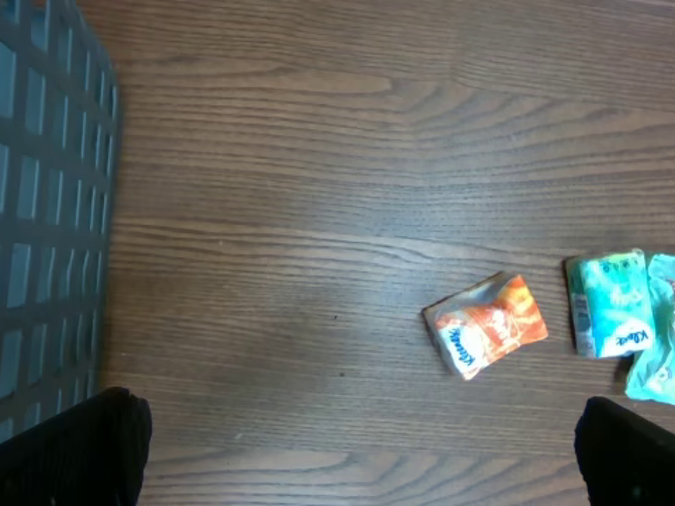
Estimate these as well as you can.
Operator: What would you say the width of the small orange packet is? In mm, please. Tell me briefly.
Robot: Approximately 53 millimeters.
Operator: Need depth of the small orange packet from the camera. In mm, please. Tell me briefly.
Robot: Estimated at 316 millimeters.
Operator: how long is the small orange packet actually, not in the image
In mm, please. Tell me briefly.
Robot: About 76 millimeters, I think.
Operator: Tell me how far into the scene the grey plastic basket sits, measured from the camera. In mm, please. Answer in a sentence.
Robot: I'd say 178 millimeters.
